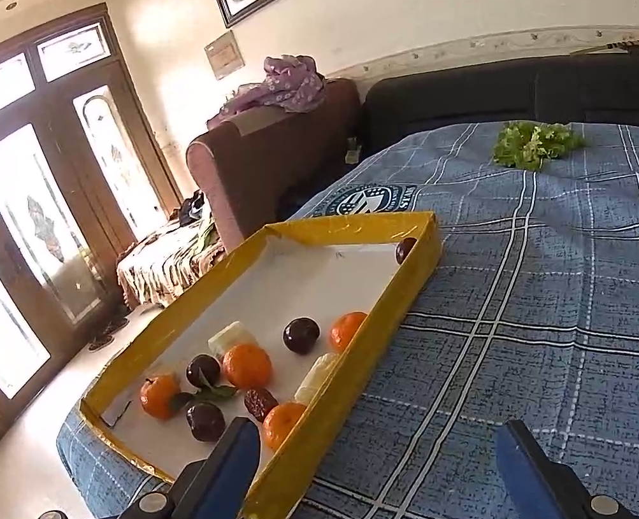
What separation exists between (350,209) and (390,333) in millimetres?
310

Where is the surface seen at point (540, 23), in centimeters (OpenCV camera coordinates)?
(88.5, -108.2, 127.6)

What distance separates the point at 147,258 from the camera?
2.28 metres

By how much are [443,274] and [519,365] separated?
0.13 metres

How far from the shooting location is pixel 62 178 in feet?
8.48

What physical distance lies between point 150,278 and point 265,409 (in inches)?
89.05

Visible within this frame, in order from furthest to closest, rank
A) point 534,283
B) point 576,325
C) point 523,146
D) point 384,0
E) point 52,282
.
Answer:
point 52,282 → point 384,0 → point 523,146 → point 534,283 → point 576,325

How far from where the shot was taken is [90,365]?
7.586 ft

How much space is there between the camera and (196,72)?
102.45 inches

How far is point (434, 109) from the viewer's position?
61.95 inches

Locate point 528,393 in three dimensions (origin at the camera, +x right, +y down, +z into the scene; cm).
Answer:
(12.3, 7.7, 19.8)

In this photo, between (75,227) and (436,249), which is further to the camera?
(75,227)

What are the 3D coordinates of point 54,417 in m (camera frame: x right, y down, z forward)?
(-1.749, 0.899, 1.937)

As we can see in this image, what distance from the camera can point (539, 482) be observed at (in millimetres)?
65

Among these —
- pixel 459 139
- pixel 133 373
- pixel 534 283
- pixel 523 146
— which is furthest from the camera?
pixel 459 139

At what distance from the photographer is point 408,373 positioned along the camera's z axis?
0.826 feet

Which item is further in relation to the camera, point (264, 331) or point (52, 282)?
point (52, 282)

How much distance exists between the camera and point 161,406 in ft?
0.92

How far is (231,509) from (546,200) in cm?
43.9

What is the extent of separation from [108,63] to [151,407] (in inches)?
141.55

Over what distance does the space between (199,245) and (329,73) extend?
1175 millimetres

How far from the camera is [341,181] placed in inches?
26.73

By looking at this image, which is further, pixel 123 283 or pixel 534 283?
pixel 123 283
